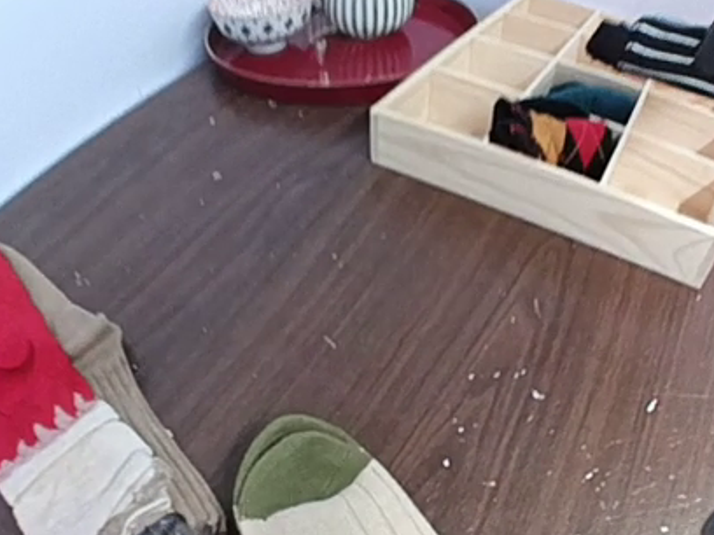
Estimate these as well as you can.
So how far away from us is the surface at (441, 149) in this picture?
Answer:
41.8 cm
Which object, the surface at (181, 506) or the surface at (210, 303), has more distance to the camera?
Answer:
the surface at (210, 303)
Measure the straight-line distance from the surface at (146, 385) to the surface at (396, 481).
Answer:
15.6 cm
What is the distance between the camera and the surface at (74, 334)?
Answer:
32.8 cm
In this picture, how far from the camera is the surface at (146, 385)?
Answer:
33.1 cm
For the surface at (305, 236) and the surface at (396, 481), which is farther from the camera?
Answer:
the surface at (305, 236)
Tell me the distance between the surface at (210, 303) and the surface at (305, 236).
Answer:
8.3 cm
